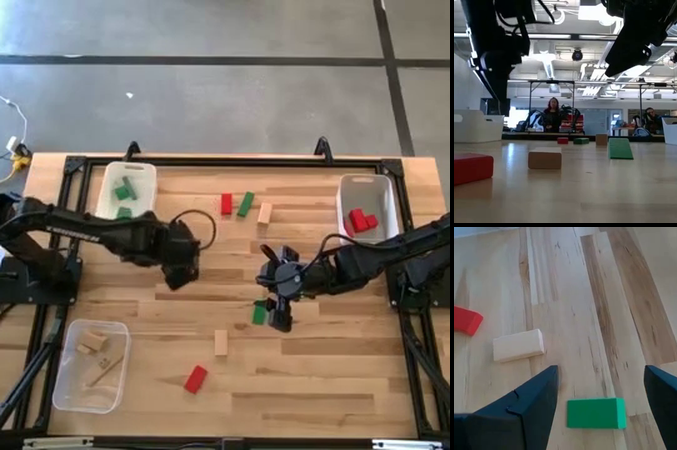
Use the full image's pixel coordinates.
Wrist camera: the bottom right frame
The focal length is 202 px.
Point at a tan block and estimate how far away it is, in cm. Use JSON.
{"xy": [518, 346], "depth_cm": 25.0}
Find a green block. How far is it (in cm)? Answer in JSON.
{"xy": [596, 413], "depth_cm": 21.1}
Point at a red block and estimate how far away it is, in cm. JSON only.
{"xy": [456, 318], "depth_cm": 27.2}
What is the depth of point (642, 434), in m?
0.213
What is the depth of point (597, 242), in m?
0.320
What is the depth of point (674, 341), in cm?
24.8
